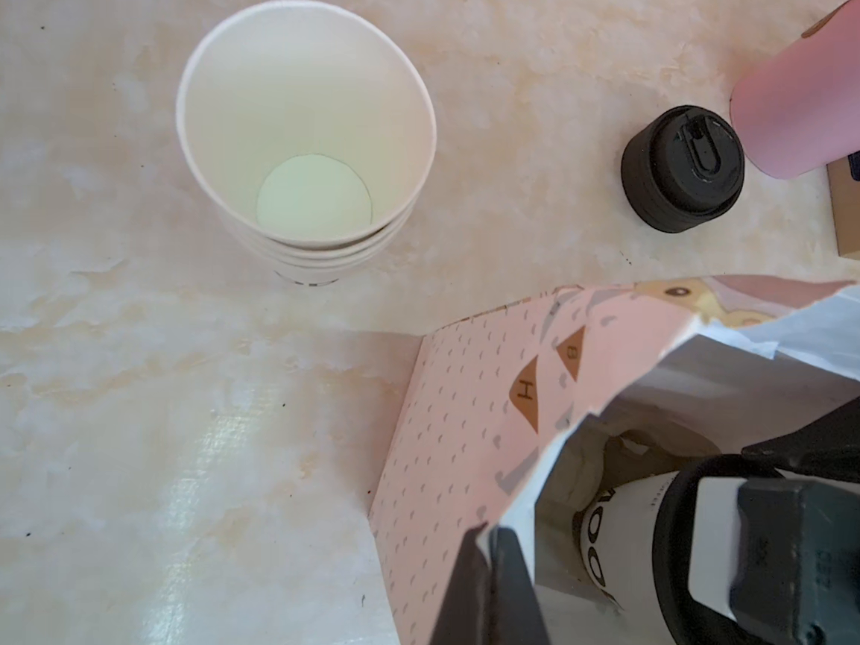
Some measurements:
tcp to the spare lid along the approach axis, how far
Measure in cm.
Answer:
About 30.4 cm
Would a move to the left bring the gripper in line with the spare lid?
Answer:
No
